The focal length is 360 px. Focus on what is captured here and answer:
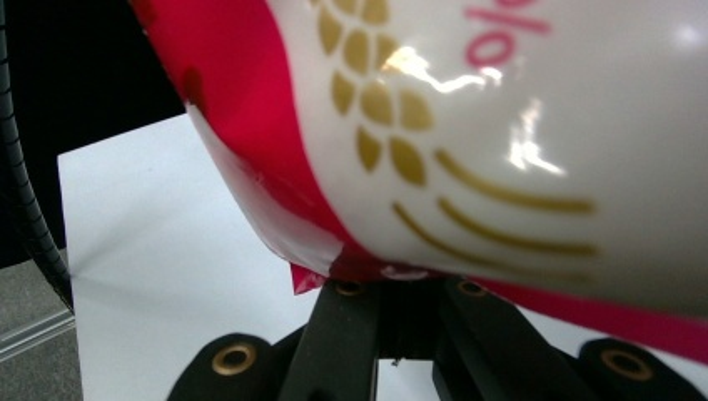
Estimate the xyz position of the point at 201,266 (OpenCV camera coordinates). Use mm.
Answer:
(-90, 39, 215)

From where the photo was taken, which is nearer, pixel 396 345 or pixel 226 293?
pixel 396 345

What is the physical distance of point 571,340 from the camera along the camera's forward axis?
157 mm

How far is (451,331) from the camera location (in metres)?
0.066

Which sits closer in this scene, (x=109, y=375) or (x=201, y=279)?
(x=109, y=375)

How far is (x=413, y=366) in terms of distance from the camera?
0.156 metres

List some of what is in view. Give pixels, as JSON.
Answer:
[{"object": "bag", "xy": [501, 126]}]

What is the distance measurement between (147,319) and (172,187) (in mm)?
121

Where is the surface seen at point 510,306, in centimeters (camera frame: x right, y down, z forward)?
(2.8, 1.9, 6.6)

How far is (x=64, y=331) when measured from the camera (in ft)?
3.195

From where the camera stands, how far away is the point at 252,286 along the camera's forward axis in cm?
19.9

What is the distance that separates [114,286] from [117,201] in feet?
0.302

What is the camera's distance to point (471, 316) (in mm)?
63

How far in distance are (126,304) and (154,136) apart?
207mm

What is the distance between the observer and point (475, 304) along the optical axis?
0.218 feet

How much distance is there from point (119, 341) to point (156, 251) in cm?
6.2

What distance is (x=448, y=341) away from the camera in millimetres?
73

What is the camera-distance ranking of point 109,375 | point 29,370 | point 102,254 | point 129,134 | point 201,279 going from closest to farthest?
point 109,375, point 201,279, point 102,254, point 129,134, point 29,370
